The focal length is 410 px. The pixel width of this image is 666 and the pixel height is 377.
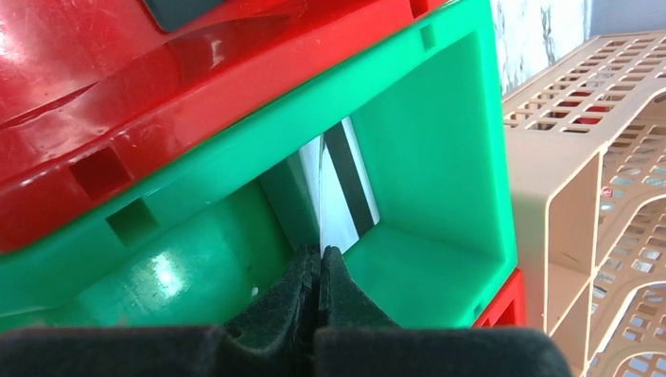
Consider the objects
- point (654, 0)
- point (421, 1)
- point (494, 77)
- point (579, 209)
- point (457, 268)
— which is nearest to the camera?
point (421, 1)

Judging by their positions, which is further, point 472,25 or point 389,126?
point 389,126

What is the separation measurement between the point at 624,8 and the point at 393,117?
0.35m

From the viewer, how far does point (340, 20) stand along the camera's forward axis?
9.8cm

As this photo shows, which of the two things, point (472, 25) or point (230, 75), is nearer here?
point (230, 75)

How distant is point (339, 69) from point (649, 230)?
0.41m

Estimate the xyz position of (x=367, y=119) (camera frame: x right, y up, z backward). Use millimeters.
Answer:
(16, 32, -195)

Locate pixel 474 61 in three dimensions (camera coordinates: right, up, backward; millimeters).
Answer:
(50, 45, -144)

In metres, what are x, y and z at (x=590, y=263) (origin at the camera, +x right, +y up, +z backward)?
(0.149, -0.044, -0.232)

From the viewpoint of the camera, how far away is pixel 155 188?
3.05 inches

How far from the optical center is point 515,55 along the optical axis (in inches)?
12.11

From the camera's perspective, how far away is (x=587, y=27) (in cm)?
39.2

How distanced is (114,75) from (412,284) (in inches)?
5.45

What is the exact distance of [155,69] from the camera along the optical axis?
0.12m

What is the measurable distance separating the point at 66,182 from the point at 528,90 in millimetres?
318

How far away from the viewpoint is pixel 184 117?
0.08 meters

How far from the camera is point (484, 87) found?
0.15 metres

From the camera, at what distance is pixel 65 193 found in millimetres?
70

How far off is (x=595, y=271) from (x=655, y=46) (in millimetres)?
225

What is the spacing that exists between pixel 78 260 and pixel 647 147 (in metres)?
0.43

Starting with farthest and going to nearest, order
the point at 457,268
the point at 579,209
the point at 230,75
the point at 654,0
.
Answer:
the point at 654,0, the point at 579,209, the point at 457,268, the point at 230,75

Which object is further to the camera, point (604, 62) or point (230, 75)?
point (604, 62)

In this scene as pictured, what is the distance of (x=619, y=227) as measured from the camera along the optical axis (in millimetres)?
268
